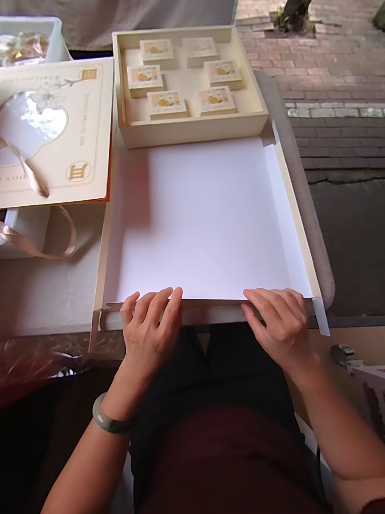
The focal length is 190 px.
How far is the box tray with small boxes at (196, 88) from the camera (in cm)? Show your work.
Edges: (115, 86), (259, 87)
Real size ≈ 38.7 cm
Apparent size = sqrt((259 - 115)^2 + (87 - 86)^2) = 144 px
Depth = focal length * real size / apparent size = 190 * 38.7 / 144 = 51.1 cm
